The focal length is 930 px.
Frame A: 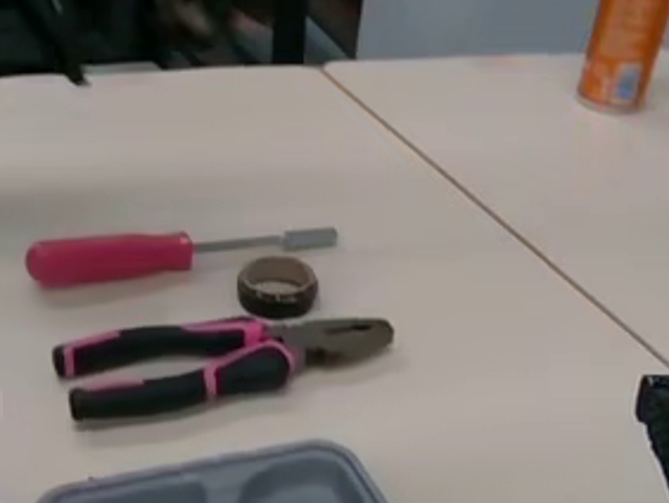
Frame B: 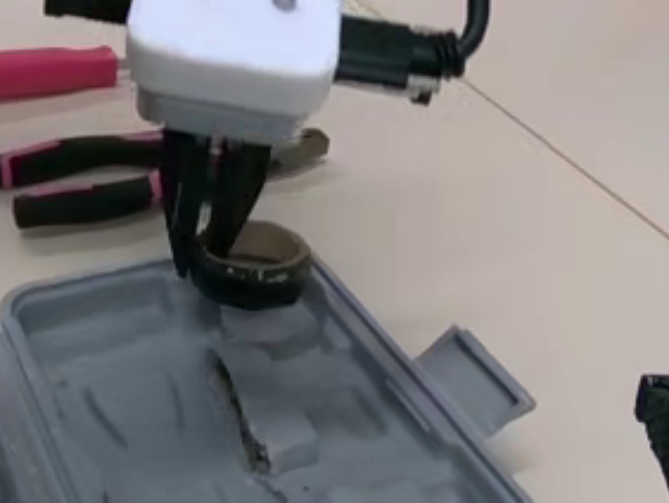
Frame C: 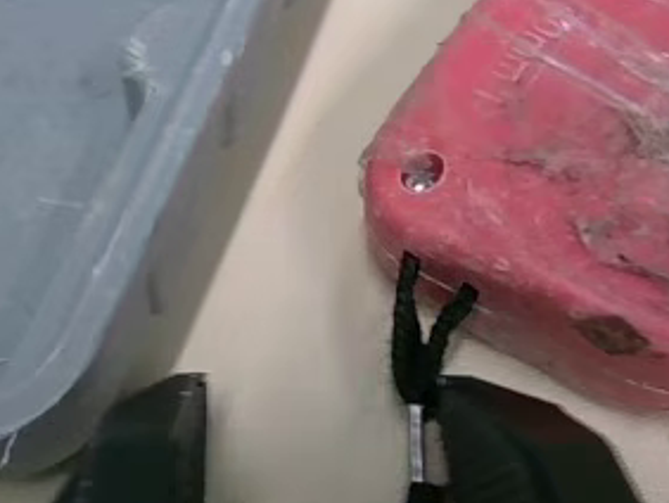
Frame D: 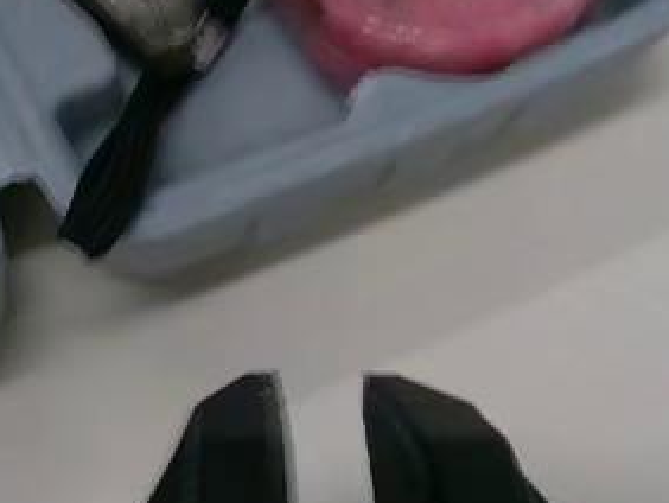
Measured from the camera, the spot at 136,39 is 15.6 cm away.
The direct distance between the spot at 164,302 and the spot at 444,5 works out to 6.9 cm.
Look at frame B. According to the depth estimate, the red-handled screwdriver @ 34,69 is 44.4 cm from the camera.
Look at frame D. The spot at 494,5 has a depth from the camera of 16.3 cm.
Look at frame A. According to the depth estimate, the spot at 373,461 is 36.4 cm from the camera.
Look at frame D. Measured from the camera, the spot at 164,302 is 14.5 cm away.
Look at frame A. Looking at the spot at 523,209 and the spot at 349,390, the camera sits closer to the spot at 349,390.
